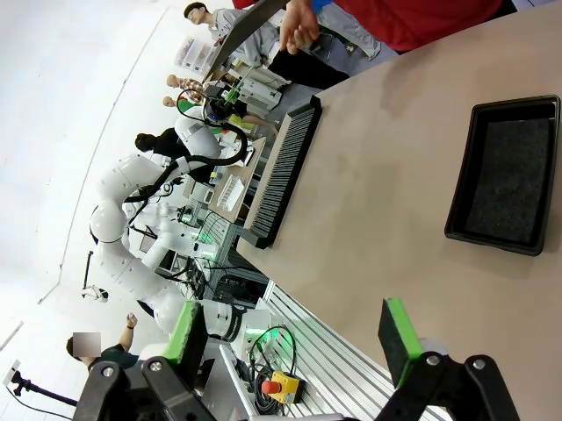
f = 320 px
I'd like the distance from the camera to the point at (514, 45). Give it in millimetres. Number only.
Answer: 334
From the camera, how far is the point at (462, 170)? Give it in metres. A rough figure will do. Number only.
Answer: 0.36
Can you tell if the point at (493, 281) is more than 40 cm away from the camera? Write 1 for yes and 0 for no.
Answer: 0
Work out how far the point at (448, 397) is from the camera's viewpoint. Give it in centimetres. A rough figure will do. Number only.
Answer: 9
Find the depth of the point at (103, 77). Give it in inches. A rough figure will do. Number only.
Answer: 160
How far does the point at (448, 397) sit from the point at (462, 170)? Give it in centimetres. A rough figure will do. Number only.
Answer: 34
